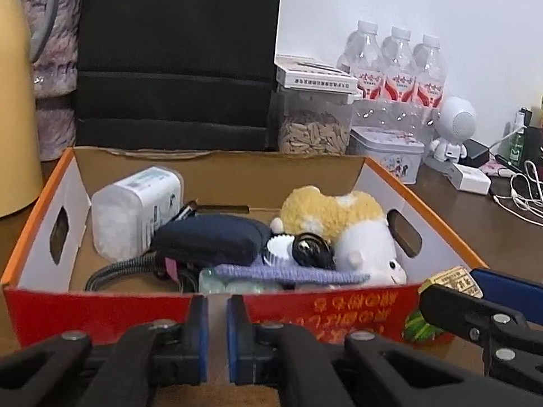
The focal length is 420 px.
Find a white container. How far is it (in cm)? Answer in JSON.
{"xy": [132, 207], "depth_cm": 33.5}
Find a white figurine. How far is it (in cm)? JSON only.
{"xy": [457, 125], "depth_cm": 62.1}
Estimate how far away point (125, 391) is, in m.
0.07
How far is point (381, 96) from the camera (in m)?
0.61
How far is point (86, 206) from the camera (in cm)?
42.3
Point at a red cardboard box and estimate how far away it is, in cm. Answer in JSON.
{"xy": [36, 251], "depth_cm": 26.7}
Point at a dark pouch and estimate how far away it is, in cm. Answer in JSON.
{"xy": [210, 240], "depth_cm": 27.4}
